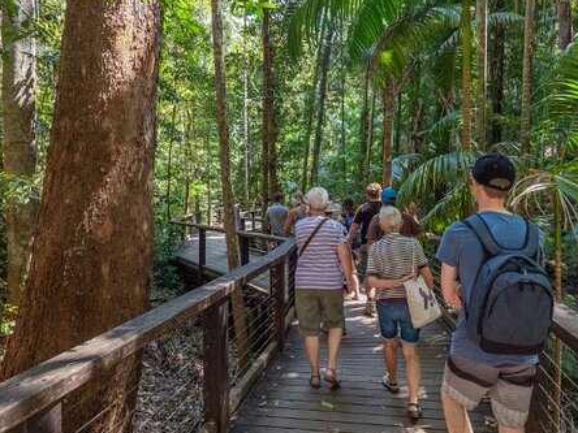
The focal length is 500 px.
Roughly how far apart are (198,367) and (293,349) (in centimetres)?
317

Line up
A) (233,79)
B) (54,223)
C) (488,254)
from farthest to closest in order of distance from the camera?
(233,79) > (54,223) > (488,254)

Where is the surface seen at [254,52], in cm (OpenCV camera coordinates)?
(-119, -588, 1799)

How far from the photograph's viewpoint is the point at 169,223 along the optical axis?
1607cm

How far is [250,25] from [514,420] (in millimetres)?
14281

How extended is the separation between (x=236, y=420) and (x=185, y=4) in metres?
3.14

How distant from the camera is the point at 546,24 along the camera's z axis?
12317mm

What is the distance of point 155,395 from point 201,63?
17.3 metres

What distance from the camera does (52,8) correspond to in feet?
25.5

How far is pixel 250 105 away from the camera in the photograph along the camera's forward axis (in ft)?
79.2

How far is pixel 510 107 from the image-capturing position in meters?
11.4

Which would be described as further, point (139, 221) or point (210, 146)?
point (210, 146)

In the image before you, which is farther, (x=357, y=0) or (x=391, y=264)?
(x=357, y=0)

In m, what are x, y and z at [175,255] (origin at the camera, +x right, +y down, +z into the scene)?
(-3.22, 1.11, 14.87)

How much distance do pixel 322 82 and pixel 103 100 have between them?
46.4ft

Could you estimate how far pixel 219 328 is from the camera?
128 inches

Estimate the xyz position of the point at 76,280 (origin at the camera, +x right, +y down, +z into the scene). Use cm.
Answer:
(-126, 38, 316)

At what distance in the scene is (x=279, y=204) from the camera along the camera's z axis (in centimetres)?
985

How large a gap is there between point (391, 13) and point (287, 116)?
1508 centimetres

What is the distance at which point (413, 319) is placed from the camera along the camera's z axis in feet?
11.3

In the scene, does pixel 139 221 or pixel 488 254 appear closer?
pixel 488 254

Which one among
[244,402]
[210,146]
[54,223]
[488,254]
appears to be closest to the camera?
[488,254]

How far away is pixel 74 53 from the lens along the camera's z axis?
327 centimetres
